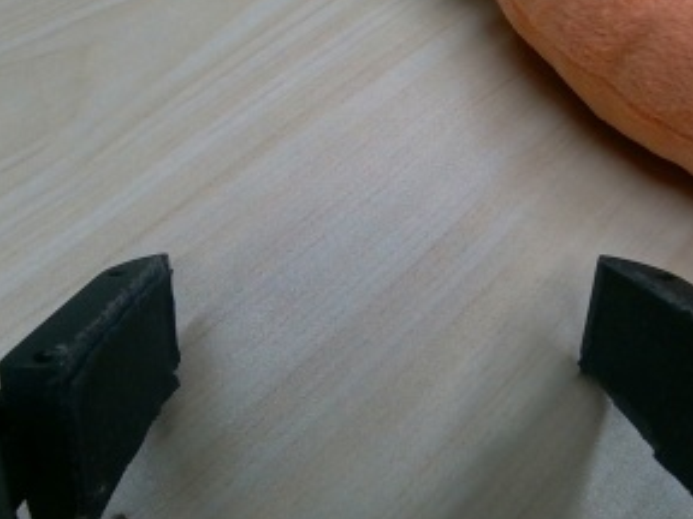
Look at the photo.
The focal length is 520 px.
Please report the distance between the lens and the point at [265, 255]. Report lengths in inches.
About 4.6 inches.
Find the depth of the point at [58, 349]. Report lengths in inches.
The depth is 2.4 inches.
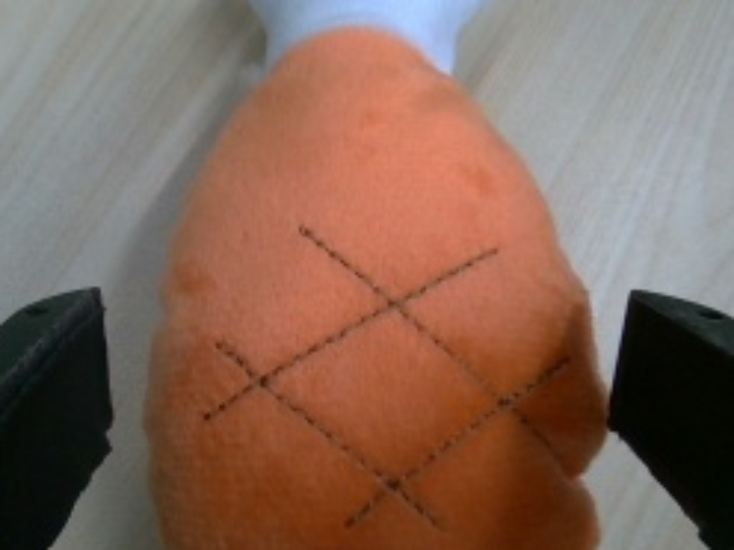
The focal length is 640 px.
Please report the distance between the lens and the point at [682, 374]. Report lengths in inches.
About 3.4 inches.
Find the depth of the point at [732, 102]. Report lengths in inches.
The depth is 6.7 inches.
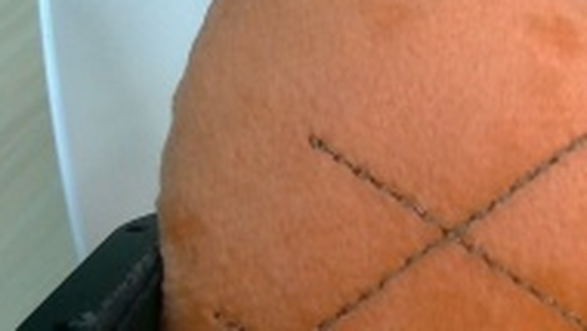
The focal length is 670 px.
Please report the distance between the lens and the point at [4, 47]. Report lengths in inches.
About 12.7 inches.
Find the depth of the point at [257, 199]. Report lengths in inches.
The depth is 2.7 inches.
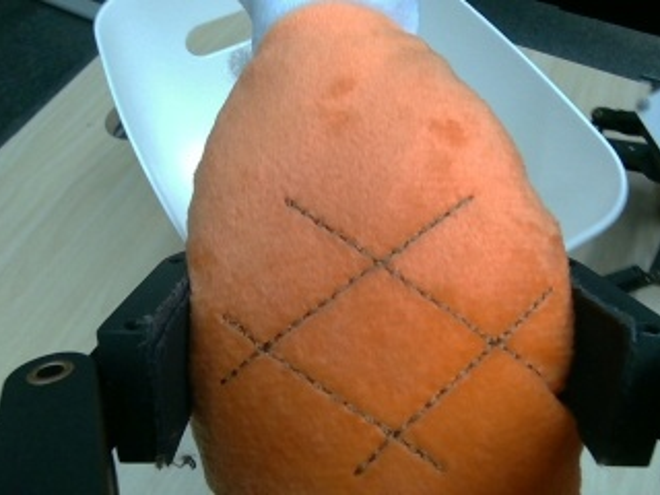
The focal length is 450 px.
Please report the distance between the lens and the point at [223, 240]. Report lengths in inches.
About 2.7 inches.
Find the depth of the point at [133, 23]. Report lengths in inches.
The depth is 10.5 inches.
